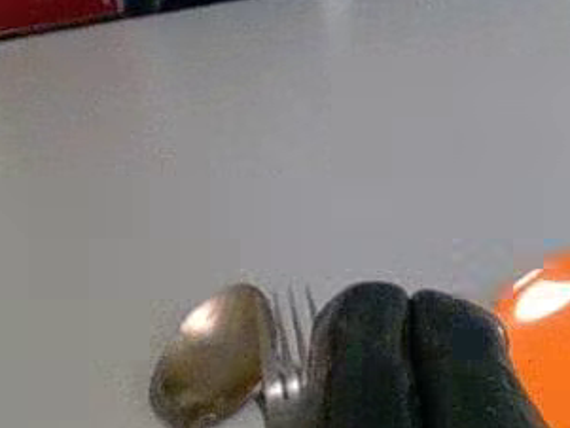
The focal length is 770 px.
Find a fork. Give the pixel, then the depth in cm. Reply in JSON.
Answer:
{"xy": [281, 370], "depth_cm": 27.4}

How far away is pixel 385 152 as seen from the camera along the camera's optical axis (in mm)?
408

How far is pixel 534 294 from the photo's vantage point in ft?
0.88

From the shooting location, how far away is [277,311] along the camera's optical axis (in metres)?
0.30

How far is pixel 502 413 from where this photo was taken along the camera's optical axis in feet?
0.22

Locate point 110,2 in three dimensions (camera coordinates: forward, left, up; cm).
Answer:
(76.0, 16.3, 19.9)

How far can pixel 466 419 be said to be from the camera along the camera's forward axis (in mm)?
66

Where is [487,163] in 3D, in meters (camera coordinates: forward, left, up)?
(0.378, -0.101, 0.025)

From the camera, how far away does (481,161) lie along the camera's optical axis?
0.38 meters

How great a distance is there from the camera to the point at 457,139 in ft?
1.33

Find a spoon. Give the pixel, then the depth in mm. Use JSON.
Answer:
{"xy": [190, 400], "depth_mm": 268}

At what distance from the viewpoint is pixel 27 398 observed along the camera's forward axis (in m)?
0.29
